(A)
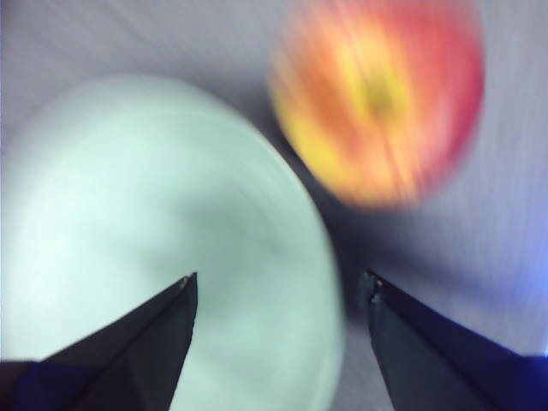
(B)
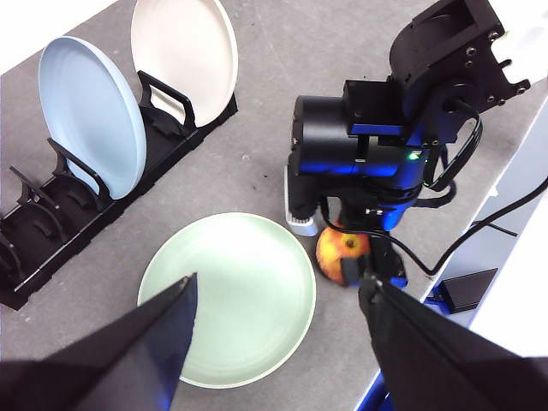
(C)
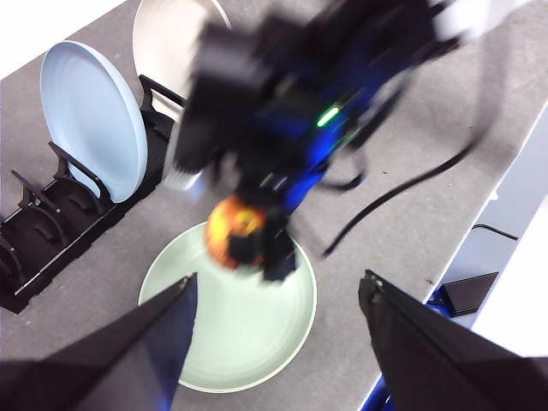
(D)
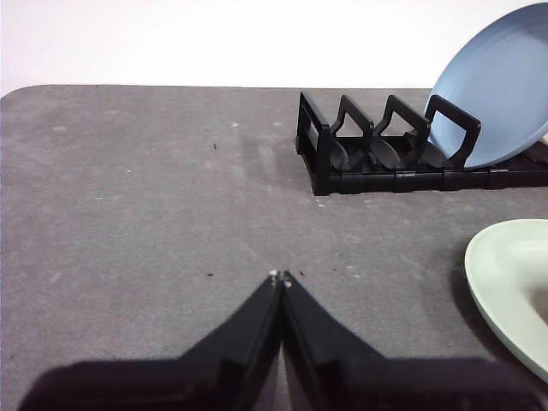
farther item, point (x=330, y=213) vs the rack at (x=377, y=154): The rack at (x=377, y=154)
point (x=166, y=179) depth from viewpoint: 42.5 centimeters
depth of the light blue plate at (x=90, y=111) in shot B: 51.1 centimeters
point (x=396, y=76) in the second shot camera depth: 28.2 centimeters
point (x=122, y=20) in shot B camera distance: 74.9 centimeters
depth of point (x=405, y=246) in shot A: 17.8 centimeters
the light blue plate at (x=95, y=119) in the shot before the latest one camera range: 51.0 centimeters
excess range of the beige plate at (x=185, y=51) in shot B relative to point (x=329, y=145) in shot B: 26.3 centimeters
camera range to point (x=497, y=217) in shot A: 16.7 centimeters
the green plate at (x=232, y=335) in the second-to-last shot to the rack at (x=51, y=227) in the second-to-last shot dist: 28.1 centimeters
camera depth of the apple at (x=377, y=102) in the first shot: 12.2 centimeters
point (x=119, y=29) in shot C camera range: 74.5 centimeters
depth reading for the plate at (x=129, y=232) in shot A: 22.3 centimeters
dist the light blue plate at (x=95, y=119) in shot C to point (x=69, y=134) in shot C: 5.5 centimeters
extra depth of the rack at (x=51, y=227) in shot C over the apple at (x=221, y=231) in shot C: 20.7 centimeters
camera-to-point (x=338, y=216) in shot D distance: 38.1 centimeters
